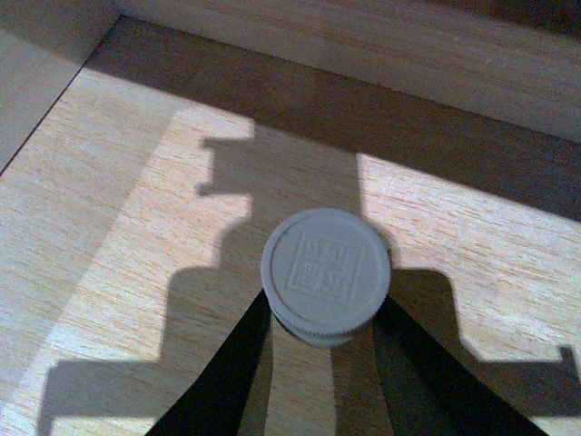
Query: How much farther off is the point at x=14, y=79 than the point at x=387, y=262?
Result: 6 centimetres
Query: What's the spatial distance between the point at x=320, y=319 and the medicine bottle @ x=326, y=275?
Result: 1 centimetre
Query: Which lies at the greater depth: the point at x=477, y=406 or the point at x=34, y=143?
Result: The point at x=34, y=143
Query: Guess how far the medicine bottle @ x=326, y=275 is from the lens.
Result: 8 centimetres
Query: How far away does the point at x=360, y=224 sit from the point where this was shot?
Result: 8 centimetres
